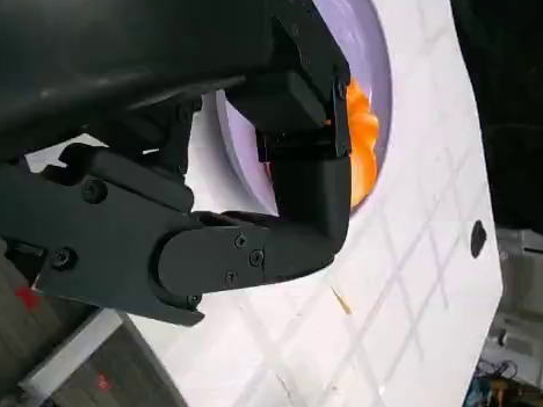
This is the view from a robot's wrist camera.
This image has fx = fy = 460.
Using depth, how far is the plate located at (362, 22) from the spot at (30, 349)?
37.1 inches.
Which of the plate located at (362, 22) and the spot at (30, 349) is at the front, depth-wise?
The plate located at (362, 22).
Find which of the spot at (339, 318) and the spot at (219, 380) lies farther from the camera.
The spot at (339, 318).
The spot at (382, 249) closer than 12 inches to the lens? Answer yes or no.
No.
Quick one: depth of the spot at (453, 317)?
25.9 inches.
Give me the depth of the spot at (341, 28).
14.4 inches.
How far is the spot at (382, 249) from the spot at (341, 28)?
8.9 inches.
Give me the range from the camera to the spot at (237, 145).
10.9 inches.
